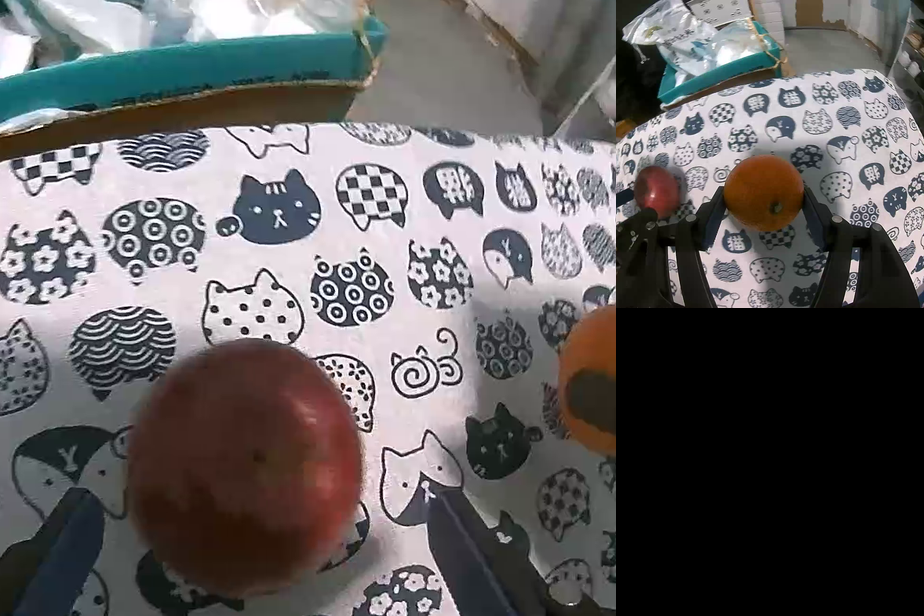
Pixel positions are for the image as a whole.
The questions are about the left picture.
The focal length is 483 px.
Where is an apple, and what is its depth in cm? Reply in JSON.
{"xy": [244, 466], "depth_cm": 11.5}
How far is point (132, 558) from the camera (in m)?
0.151
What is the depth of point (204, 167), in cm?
19.7
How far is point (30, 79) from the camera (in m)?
0.243
